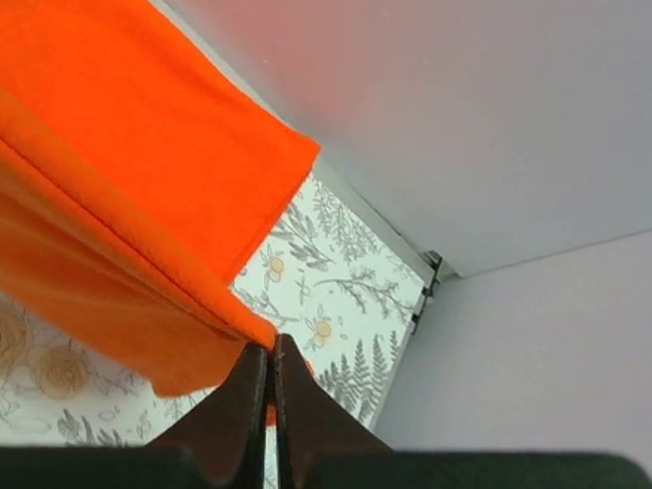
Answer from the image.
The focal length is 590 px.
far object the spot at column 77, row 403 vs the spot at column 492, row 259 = The spot at column 492, row 259
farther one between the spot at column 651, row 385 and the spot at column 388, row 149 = The spot at column 388, row 149
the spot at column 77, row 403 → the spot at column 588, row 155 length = 351 mm
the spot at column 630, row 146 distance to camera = 383 mm
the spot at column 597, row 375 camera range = 375 mm
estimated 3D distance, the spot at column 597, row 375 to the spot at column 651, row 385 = 33 mm
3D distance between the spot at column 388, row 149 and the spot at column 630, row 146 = 162 mm
